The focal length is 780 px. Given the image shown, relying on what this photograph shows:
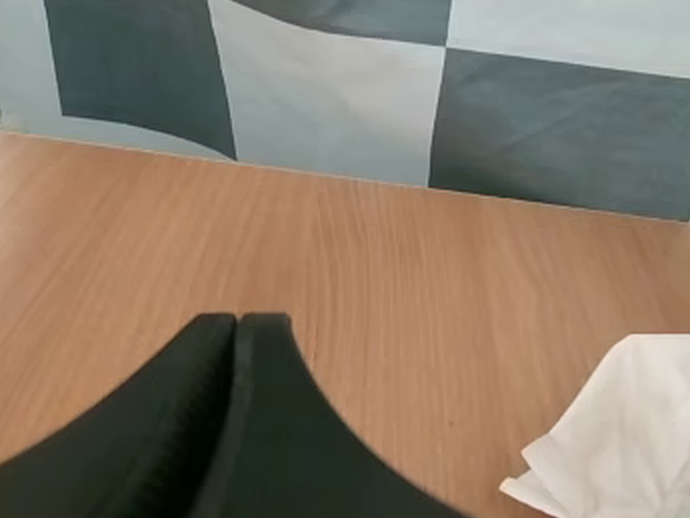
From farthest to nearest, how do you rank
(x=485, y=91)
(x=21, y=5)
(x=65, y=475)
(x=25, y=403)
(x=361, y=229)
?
(x=21, y=5) > (x=485, y=91) > (x=361, y=229) > (x=25, y=403) > (x=65, y=475)

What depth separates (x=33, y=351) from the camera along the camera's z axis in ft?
1.036

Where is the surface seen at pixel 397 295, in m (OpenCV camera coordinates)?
(0.024, 0.016, 0.373)

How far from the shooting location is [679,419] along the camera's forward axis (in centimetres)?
23.3

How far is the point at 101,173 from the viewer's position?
1.421ft

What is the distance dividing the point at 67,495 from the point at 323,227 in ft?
1.137

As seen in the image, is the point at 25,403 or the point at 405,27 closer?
the point at 25,403

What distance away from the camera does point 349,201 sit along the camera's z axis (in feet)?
1.437

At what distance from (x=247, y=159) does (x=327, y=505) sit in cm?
43.7

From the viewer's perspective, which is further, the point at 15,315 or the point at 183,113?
the point at 183,113

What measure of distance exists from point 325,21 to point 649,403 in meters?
0.283

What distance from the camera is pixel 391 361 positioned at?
336 mm

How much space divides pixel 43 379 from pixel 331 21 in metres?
0.251

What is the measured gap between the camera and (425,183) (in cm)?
47.4

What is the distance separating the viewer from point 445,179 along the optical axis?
1.543 feet

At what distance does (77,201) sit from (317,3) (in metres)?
0.172

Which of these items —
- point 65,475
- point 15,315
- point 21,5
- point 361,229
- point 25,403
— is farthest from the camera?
point 21,5

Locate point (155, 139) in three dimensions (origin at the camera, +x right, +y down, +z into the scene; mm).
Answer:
(-126, -80, 507)

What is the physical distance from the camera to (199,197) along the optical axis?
0.424 metres

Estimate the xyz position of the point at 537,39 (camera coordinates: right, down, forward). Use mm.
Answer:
(109, -125, 434)

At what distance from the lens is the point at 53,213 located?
0.396m

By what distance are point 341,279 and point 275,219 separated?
59 mm

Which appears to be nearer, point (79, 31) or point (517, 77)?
point (517, 77)
